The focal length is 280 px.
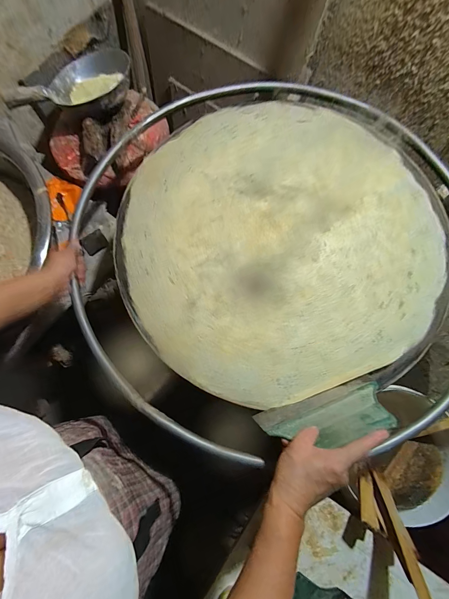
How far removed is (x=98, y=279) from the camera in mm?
729

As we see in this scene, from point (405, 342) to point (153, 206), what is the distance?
1.751 feet

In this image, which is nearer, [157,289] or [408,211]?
[157,289]

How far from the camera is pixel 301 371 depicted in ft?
1.563

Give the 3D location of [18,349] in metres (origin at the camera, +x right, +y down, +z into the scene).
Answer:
(-0.532, 0.134, 0.687)

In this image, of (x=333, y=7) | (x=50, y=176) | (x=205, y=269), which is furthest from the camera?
(x=50, y=176)

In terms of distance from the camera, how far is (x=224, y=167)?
599 millimetres

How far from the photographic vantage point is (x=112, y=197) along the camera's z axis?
0.814m

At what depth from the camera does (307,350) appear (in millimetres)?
488

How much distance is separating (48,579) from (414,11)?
40.67 inches

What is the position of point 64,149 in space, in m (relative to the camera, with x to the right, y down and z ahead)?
(-0.448, -0.409, 0.810)

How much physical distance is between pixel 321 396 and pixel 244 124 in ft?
1.887

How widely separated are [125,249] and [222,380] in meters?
0.306

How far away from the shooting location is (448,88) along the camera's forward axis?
69.8 cm

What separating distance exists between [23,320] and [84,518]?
624 mm

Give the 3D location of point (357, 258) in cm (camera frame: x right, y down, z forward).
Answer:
(25.1, -7.3, 55.1)

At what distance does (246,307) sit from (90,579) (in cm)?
40.2

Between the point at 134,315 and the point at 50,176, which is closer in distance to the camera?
the point at 134,315

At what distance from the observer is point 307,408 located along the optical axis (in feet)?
1.415

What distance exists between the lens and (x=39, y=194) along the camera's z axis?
616 millimetres

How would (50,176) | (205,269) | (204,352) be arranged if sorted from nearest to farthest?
(204,352) < (205,269) < (50,176)

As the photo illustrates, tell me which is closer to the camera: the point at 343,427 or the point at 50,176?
the point at 343,427

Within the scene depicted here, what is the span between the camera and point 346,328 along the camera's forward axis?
0.505 meters
